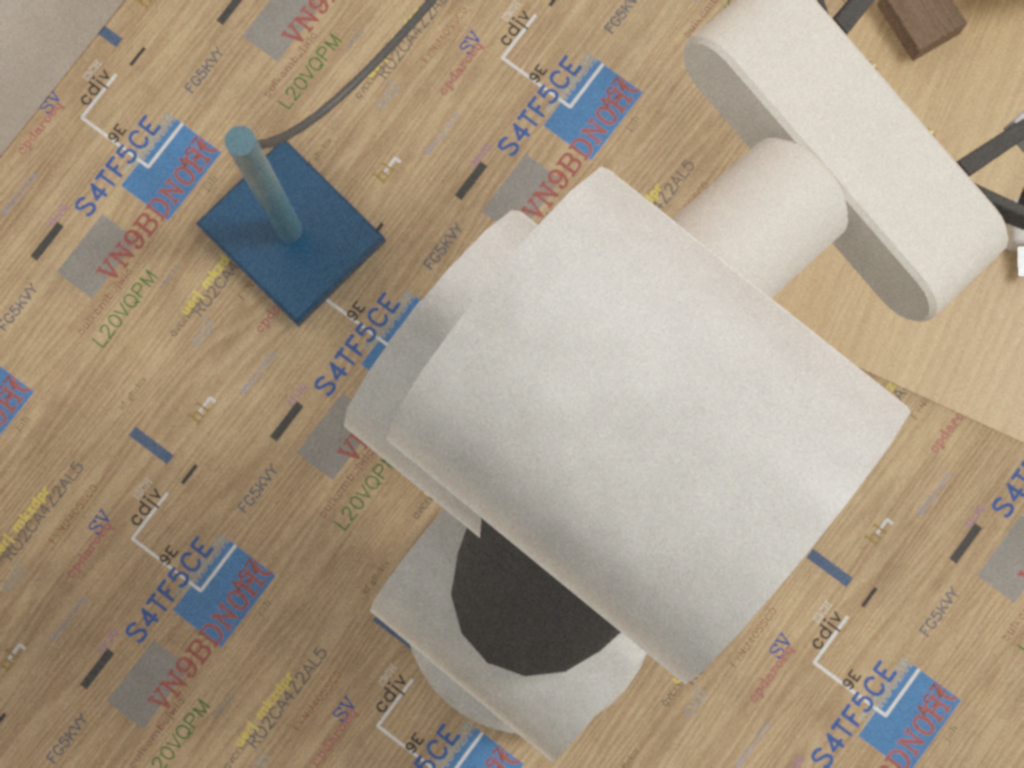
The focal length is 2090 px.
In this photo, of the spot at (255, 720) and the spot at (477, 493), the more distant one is the spot at (255, 720).
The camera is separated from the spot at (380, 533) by 45.3 inches.
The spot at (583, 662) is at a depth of 36.4 inches.
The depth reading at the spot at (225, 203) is 45.7 inches.
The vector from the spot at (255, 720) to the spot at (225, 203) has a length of 11.2 inches.
